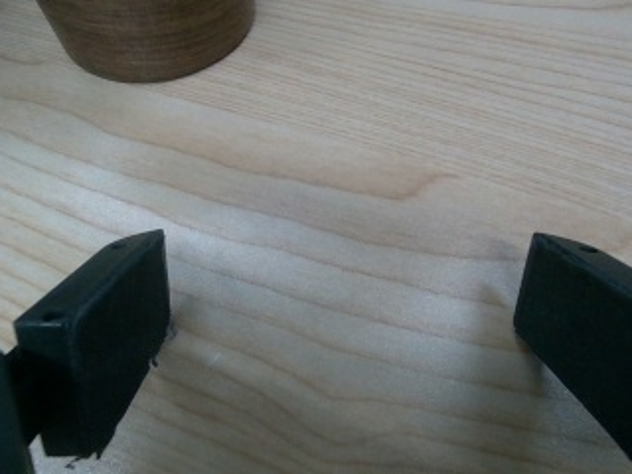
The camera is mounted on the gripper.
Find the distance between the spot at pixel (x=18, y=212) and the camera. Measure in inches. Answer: 4.4 in
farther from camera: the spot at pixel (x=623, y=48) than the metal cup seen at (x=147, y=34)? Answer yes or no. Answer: yes
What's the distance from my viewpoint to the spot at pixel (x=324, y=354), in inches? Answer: 3.8 in
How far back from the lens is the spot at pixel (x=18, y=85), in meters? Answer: 0.133 m
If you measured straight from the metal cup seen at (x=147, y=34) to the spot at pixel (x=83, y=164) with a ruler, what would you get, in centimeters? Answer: 4.1 cm
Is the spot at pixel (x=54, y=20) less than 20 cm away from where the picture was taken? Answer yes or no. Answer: yes
